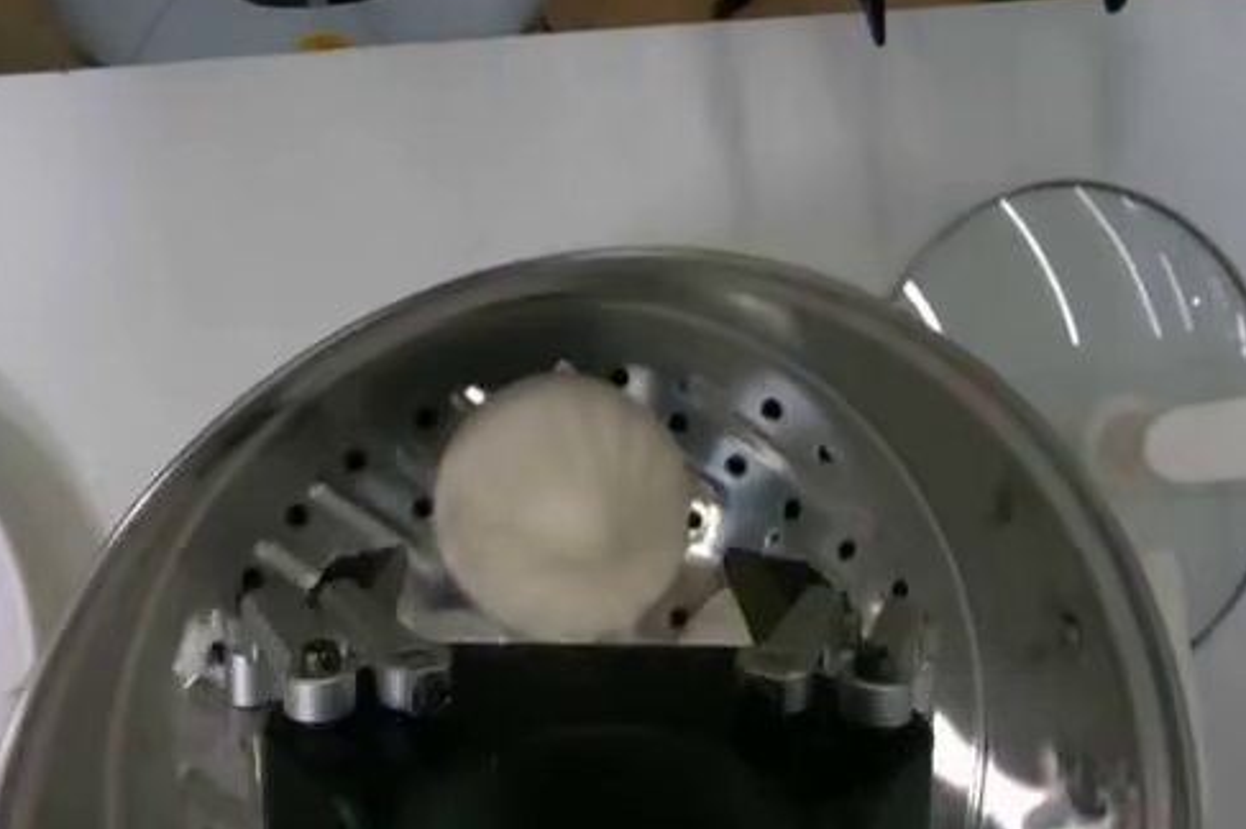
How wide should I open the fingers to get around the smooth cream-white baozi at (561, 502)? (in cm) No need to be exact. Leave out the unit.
7
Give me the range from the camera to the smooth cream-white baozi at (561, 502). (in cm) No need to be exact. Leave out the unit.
22
